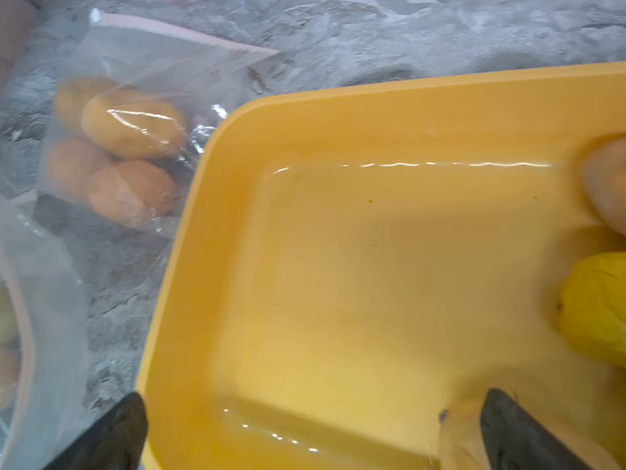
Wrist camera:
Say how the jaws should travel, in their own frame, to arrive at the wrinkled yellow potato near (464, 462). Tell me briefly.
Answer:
Shift 2.9 inches right, 3.5 inches down and 1.6 inches forward.
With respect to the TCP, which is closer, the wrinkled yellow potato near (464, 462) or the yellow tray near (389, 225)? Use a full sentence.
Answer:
Comparing distances from the fingertips to the wrinkled yellow potato near (464, 462) and to the yellow tray, the shorter one belongs to the wrinkled yellow potato.
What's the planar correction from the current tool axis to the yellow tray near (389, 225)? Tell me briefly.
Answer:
Go 2.2 inches right and 1.6 inches down.
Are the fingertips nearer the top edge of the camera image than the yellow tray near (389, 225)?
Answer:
No.
